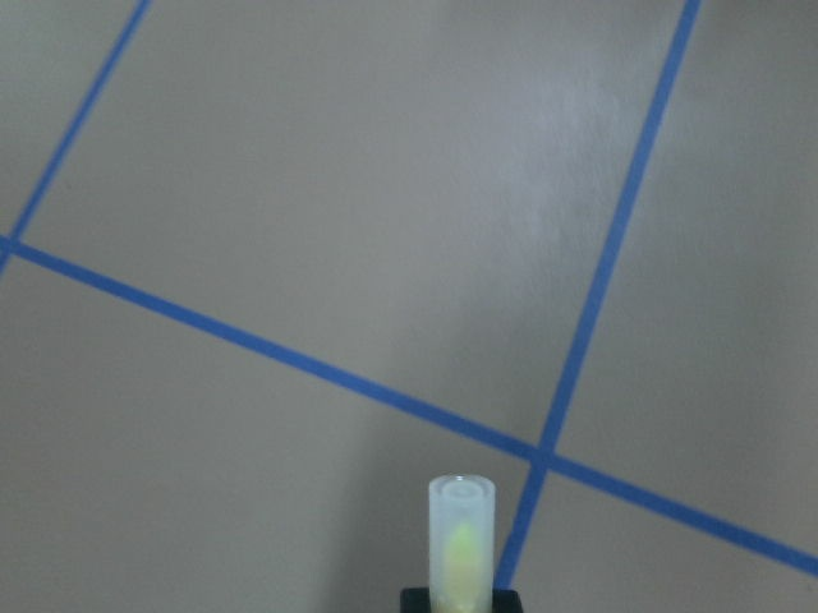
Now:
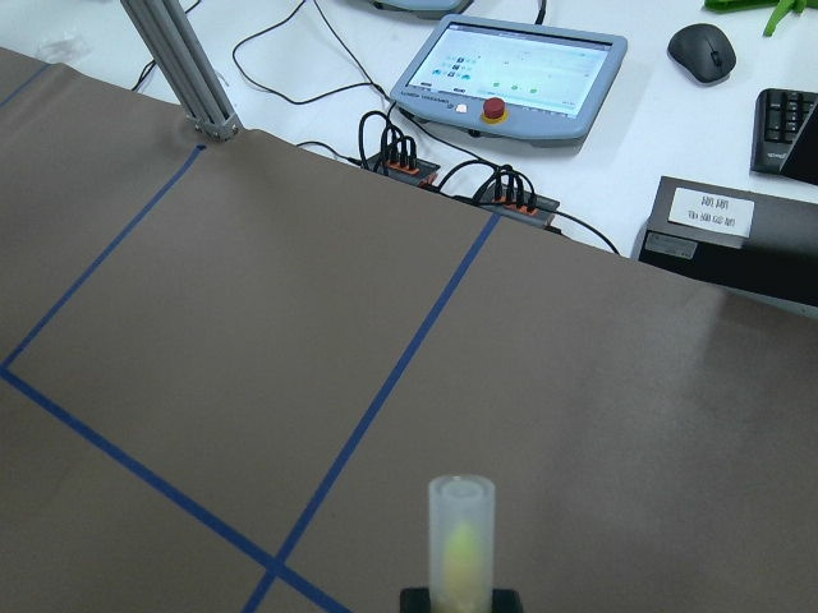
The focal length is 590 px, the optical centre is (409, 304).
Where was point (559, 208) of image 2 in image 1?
out of view
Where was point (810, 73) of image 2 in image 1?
out of view
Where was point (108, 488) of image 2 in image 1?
out of view
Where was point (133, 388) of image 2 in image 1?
out of view
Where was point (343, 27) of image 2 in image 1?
out of view
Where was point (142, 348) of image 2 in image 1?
out of view
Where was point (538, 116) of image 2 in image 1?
out of view
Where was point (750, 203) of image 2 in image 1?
out of view
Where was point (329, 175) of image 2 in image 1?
out of view
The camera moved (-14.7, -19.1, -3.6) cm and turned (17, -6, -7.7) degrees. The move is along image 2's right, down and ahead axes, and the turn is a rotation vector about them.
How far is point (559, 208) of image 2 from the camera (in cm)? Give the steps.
Match in image 1: out of view, so can't triangulate
Depth by eye ≈ 75.1 cm
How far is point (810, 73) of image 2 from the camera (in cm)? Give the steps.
Match in image 1: out of view, so can't triangulate
Depth by eye ≈ 79.8 cm
